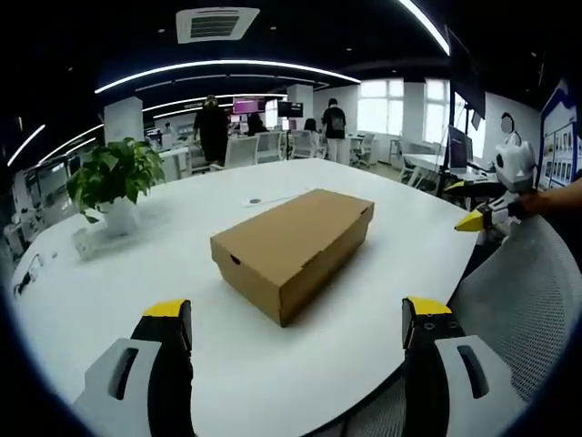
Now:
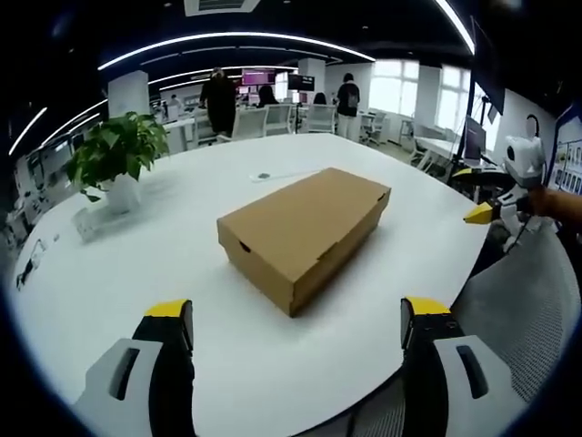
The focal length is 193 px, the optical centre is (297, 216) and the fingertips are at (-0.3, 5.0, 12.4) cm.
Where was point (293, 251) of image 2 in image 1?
[279, 260]
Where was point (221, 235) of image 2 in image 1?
[214, 251]
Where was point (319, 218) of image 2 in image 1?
[305, 232]
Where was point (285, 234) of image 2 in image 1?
[273, 247]
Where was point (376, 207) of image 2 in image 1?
[360, 220]
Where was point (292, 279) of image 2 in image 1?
[278, 283]
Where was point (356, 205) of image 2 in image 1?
[340, 219]
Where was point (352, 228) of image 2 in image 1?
[336, 239]
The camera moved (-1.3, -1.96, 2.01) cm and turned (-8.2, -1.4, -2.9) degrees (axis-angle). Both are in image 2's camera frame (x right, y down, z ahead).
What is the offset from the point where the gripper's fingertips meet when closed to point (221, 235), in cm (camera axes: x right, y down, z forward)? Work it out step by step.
Same point in image 1: (214, 251)
Lens distortion: too large to triangulate
Depth by eye ~ 26.5 cm
Right of the camera ~ -11.1 cm
Down from the camera ~ 2.7 cm
Offset = (right, down, depth) - fingertips = (-11.1, 2.7, 26.5) - (-0.3, 5.0, 12.4) = (-10.8, -2.3, 14.1) cm
Would the fingertips close on that exact spot? no
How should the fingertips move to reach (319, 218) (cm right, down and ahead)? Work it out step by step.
Same point in image 1: (305, 232)
Lens distortion: small
With the camera's turn undone = (305, 232) rotated by (8.2, 1.4, 2.9) degrees = (310, 205)
Parallax in y = 205 - 218 = -13 px
Pixels from centre = 205 - 216 = -11 px
Depth = (focal length * move down - pixels from centre * move ahead) / parallax = (193 * (-1.96) - (-11) * 2.01) / (-13) = (-378.28 - (-22.11)) / (-13) = -356.17 / (-13) = 27.4 cm
Right of the camera = (x - centre x) * depth / focal length = (319 - 297) * 27.4 / 193 = 3.1 cm
Down from the camera = (y - centre y) * depth / focal length = (218 - 216) * 27.4 / 193 = 0.3 cm
Offset = (right, down, depth) - fingertips = (3.1, 0.3, 27.4) - (-0.3, 5.0, 12.4) = (3.4, -4.7, 15.0) cm
Would the fingertips close on that exact spot? no
